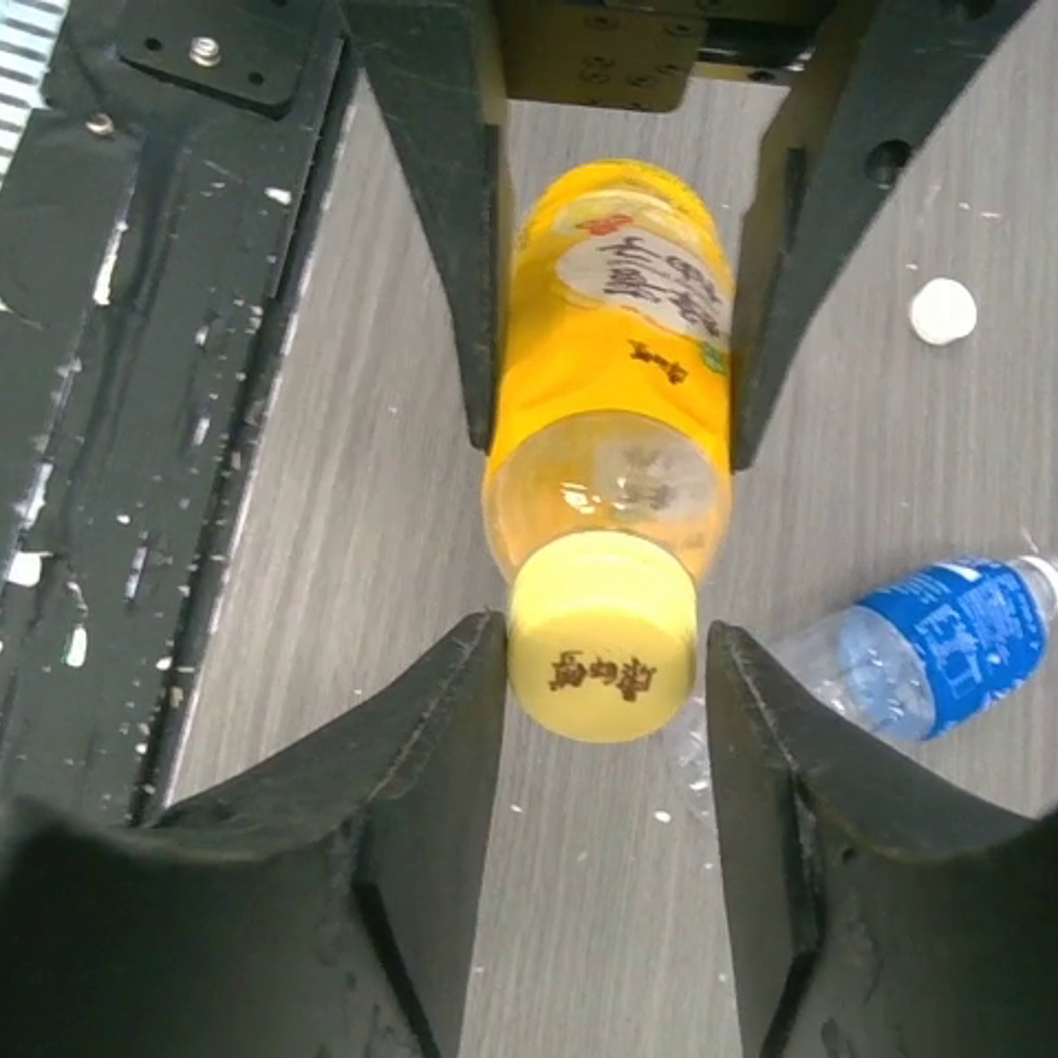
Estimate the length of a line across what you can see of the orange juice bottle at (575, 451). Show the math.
Actual span: about 4.6 cm
Edge pixels: (490, 451), (728, 451)
Span in the image = 728 - 490 = 238 px
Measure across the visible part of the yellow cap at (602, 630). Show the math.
Actual span: about 3.3 cm
Edge pixels: (602, 532), (602, 741)
Span in the image = 741 - 532 = 209 px
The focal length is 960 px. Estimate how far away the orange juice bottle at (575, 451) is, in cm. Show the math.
Distance = focal length * actual span / span in the image = 960 * 4.6 / 238 = 18.6 cm
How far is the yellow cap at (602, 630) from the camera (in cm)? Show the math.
Distance = focal length * actual span / span in the image = 960 * 3.3 / 209 = 15.2 cm
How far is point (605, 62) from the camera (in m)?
0.190
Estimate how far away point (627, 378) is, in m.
0.184
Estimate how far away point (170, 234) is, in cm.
37.8
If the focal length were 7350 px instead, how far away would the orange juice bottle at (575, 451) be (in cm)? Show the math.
Distance = focal length * actual span / span in the image = 7350 * 4.6 / 238 = 142.1 cm
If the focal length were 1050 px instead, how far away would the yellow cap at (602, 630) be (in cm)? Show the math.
Distance = focal length * actual span / span in the image = 1050 * 3.3 / 209 = 16.6 cm
